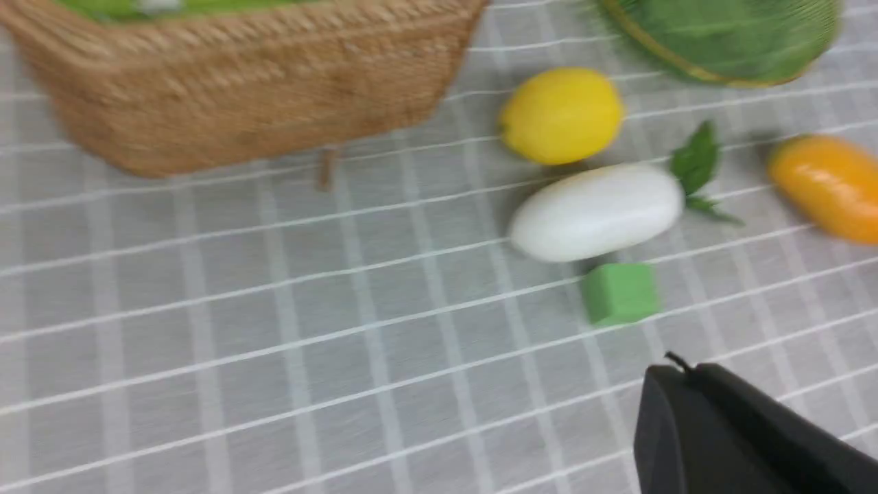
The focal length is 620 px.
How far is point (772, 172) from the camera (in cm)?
49.0
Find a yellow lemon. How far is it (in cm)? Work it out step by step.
Position in the image: (562, 112)
Endpoints: (501, 136), (618, 97)
Apparent size = √((618 − 501)² + (136 − 97)²) = 123 px
Actual size ≈ 8.4 cm
Distance from the camera = focal length × actual size ÷ apparent size = 620 × 8.4 ÷ 123 = 42.3 cm
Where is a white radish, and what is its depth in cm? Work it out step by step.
Position in the image: (611, 206)
Endpoints: (511, 237), (680, 187)
Apparent size = √((680 − 511)² + (237 − 187)²) = 176 px
Actual size ≈ 12.0 cm
Distance from the camera = focal length × actual size ÷ apparent size = 620 × 12.0 ÷ 176 = 42.3 cm
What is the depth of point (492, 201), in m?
0.447
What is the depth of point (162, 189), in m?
0.399
